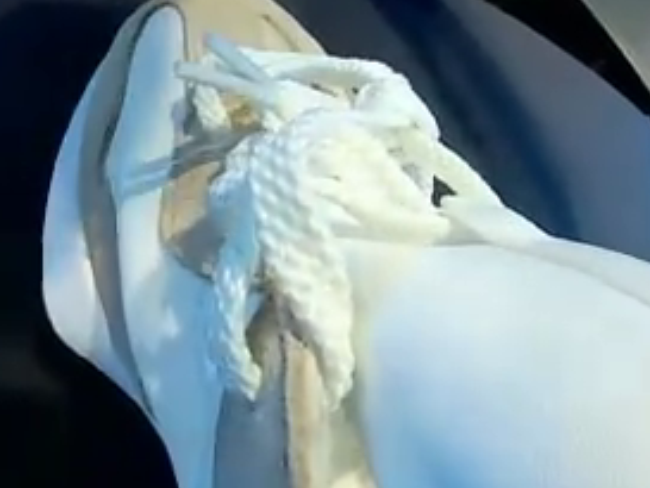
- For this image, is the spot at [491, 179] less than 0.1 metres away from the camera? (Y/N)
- N
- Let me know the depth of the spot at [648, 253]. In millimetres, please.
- approximately 483 millimetres
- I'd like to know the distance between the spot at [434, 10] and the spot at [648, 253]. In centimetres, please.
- approximately 33.5 centimetres
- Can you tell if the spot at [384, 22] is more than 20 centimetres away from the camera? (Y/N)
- Y
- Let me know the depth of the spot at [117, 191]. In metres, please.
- approximately 0.112 metres
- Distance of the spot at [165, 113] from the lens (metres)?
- approximately 0.111 metres
